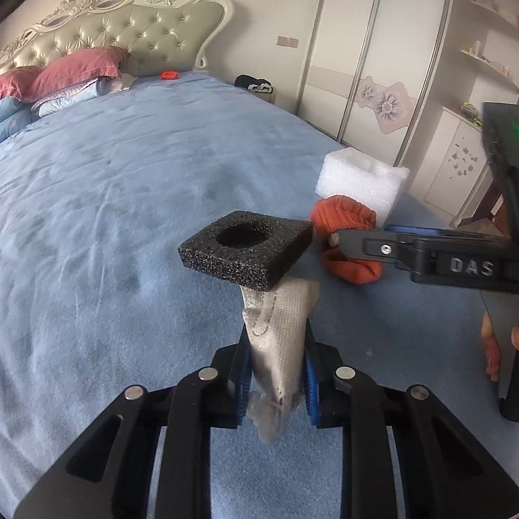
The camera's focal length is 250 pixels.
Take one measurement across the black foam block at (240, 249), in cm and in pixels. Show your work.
Actual span ≈ 7.0 cm
Endpoints: (185, 240), (298, 259)
Apparent span = √((298 − 185)² + (259 − 240)²) = 115 px
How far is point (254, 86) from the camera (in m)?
1.379
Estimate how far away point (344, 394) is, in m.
0.070
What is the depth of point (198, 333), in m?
0.136
